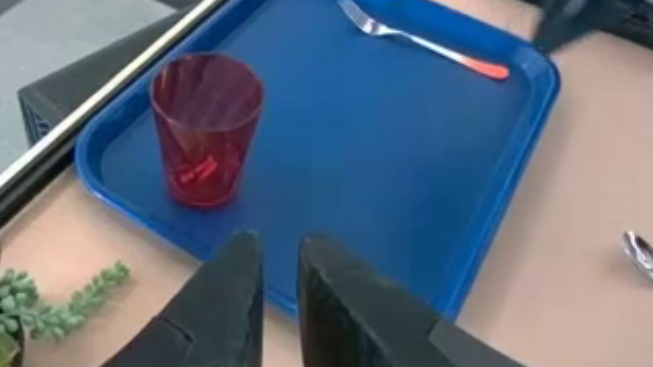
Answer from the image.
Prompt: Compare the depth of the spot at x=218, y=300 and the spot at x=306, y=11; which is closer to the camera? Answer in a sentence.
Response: The closer one is the spot at x=218, y=300.

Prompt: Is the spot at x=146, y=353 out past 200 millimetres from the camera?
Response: no

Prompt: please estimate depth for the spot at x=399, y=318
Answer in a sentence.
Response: Its depth is about 77 millimetres.

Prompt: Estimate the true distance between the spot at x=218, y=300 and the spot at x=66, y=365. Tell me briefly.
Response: 451 millimetres or so.

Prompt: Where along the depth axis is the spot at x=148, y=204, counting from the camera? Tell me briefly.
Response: Around 582 millimetres.

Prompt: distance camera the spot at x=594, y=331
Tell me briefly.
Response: Close to 591 millimetres.

